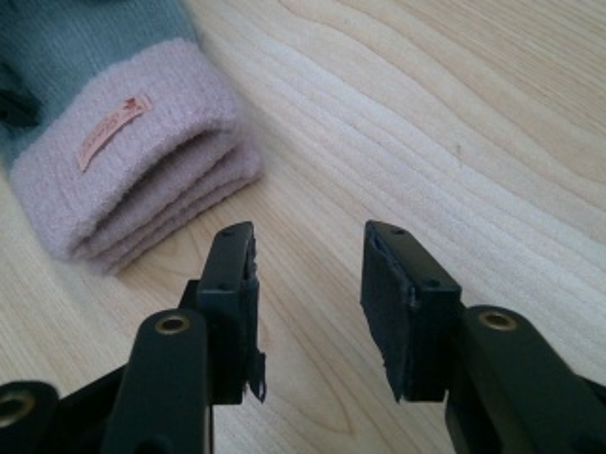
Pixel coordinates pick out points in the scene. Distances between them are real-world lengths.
Prompt: distance the spot at (279,305) and the spot at (391,76)
Response: Just about 104 mm.

Prompt: need distance the spot at (184,52) to the spot at (6,256)
Response: Estimated: 111 mm.

Prompt: How far does the camera sit from the spot at (165,371)?
Response: Around 56 mm.

Prompt: From where this photo was taken, how far away is the spot at (218,65)?
Response: That's 181 mm.

Prompt: Could you figure out which of the spot at (391,76) and the spot at (279,305) is farther away?
Response: The spot at (391,76) is the farther one.

Prompt: Let me know the depth of the spot at (6,256).
Response: The camera is 161 mm from the spot at (6,256).

Prompt: depth from camera for the spot at (184,52)
Response: Somewhere near 145 mm.

Prompt: please estimate depth for the spot at (493,169)
Response: 158 mm from the camera.

